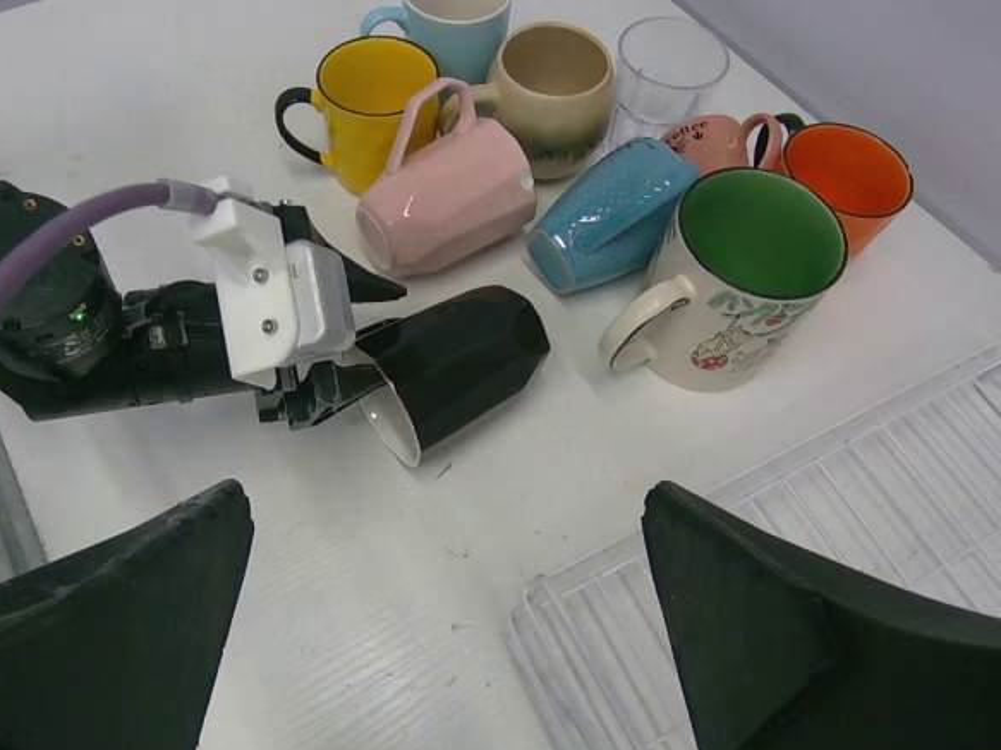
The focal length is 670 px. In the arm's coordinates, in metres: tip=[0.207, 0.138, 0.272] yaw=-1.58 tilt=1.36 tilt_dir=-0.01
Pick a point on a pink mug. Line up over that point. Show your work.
Pink mug: at (445, 201)
Spot straight below the gripper: (434, 655)
Gap right in the picture ≈ 0.001 m
Gap up in the picture ≈ 0.277 m
Picture right, in the arm's axes = (cos(yaw), sin(yaw)) = (cos(-1.58), sin(-1.58)) = (-0.009, -1.000)
Picture up, in the arm's axes = (-sin(yaw), cos(yaw)) = (1.000, -0.009)
Move = gap right × picture right + gap up × picture up = 0.001 × (-0.009, -1.000) + 0.277 × (1.000, -0.009) = (0.277, -0.003) m
Goal = tip + move = (0.207, 0.138) + (0.277, -0.003) = (0.484, 0.135) m
Distance to move = √(0.277² + (-0.003)²) = 0.277 m
Lined up already (within 0.02 m)? 0.277 ≥ 0.02, so no
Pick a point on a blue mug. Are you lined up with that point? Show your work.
Blue mug: at (601, 230)
Spot straight below the gripper: (434, 655)
Gap right in the picture ≈ 0.105 m
Gap up in the picture ≈ 0.259 m
Picture right, in the arm's axes = (cos(yaw), sin(yaw)) = (cos(-1.58), sin(-1.58)) = (-0.009, -1.000)
Picture up, in the arm's axes = (-sin(yaw), cos(yaw)) = (1.000, -0.009)
Move = gap right × picture right + gap up × picture up = 0.105 × (-0.009, -1.000) + 0.259 × (1.000, -0.009) = (0.258, -0.107) m
Goal = tip + move = (0.207, 0.138) + (0.258, -0.107) = (0.465, 0.031) m
Distance to move = √(0.258² + (-0.107)²) = 0.279 m
Lined up (within 0.02 m)? 0.279 ≥ 0.02, so no
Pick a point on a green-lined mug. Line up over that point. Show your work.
Green-lined mug: at (754, 247)
Spot straight below the gripper: (434, 655)
Gap right in the picture ≈ 0.207 m
Gap up in the picture ≈ 0.250 m
Picture right, in the arm's axes = (cos(yaw), sin(yaw)) = (cos(-1.58), sin(-1.58)) = (-0.009, -1.000)
Picture up, in the arm's axes = (-sin(yaw), cos(yaw)) = (1.000, -0.009)
Move = gap right × picture right + gap up × picture up = 0.207 × (-0.009, -1.000) + 0.250 × (1.000, -0.009) = (0.248, -0.209) m
Goal = tip + move = (0.207, 0.138) + (0.248, -0.209) = (0.455, -0.071) m
Distance to move = √(0.248² + (-0.209)²) = 0.324 m
Lined up already (within 0.02 m)? 0.324 ≥ 0.02, so no
